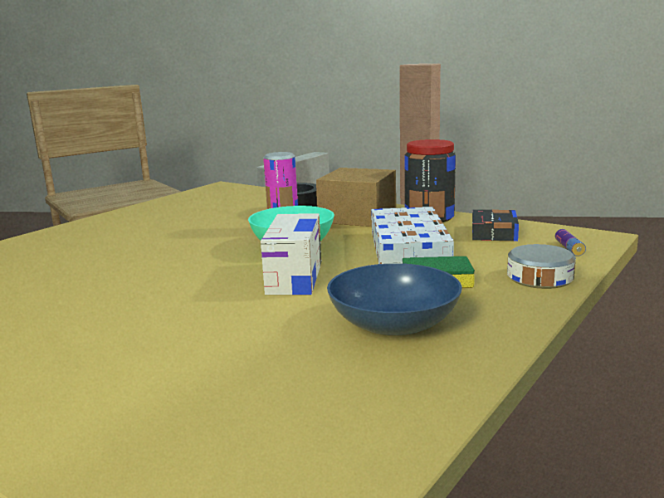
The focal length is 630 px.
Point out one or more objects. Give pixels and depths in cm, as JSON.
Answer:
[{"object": "jar", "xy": [431, 176], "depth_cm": 107.8}, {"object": "box", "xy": [356, 193], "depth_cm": 109.8}, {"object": "can", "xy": [541, 266], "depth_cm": 79.7}, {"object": "bowl", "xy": [394, 296], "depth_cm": 77.4}]

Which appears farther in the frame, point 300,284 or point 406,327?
point 300,284

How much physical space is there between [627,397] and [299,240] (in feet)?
4.558

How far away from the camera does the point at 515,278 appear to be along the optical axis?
32.44 inches

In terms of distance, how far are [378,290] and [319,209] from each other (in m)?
0.301

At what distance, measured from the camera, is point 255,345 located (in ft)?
2.257

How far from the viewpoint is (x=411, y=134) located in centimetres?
252.9

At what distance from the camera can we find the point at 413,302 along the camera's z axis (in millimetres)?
762

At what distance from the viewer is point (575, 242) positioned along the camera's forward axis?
916 millimetres

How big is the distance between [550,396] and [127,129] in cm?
188.1

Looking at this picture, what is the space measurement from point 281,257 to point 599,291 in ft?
1.375

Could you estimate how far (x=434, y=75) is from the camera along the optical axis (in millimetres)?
2433

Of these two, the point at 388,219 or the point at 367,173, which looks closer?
the point at 388,219

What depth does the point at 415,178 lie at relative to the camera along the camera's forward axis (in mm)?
1090

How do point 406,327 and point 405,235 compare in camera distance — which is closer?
point 406,327

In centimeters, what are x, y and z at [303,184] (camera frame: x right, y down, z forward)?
(-5.6, -12.5, 123.5)

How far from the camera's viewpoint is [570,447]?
1.580 metres

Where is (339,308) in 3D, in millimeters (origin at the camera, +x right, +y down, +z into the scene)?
(8, 64, 682)
